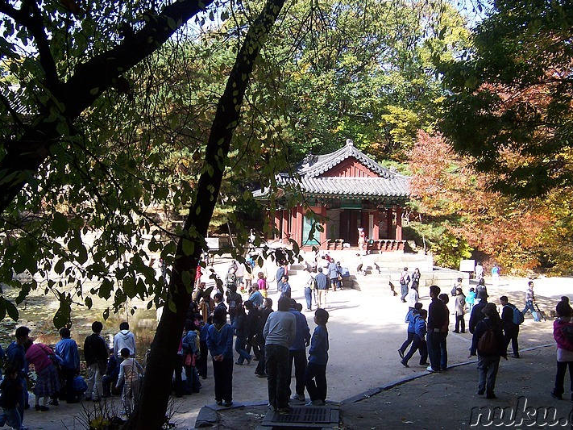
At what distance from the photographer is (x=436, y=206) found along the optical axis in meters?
30.8

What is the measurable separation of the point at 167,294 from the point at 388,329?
44.0 ft

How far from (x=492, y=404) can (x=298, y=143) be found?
31222 mm

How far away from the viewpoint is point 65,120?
3423mm

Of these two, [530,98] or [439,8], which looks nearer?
[439,8]

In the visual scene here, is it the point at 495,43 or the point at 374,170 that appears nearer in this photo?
the point at 495,43

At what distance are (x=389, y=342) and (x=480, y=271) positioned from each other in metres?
12.5

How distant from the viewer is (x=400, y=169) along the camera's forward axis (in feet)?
128

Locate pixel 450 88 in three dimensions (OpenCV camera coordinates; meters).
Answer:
(3.27, -2.53, 11.22)

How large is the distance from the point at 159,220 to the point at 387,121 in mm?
17734

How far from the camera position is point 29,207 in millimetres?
5449

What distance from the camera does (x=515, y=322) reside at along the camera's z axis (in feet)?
40.7

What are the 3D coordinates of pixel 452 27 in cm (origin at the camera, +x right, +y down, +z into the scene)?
(850, -961, 2872)

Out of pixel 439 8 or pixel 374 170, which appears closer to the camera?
pixel 439 8

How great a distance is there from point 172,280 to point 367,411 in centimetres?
500

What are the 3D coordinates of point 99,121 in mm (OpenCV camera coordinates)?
(-1772, -886, 5355)

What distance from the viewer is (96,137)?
5.50 meters

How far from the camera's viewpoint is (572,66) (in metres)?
12.0

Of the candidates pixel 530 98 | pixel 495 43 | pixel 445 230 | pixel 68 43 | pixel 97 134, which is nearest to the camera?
pixel 68 43

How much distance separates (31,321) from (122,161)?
15.8 m

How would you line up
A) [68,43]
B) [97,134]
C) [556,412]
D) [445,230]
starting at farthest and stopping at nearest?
[445,230] → [556,412] → [97,134] → [68,43]

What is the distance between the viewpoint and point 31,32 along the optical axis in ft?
12.9

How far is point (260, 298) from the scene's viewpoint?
14.3 meters
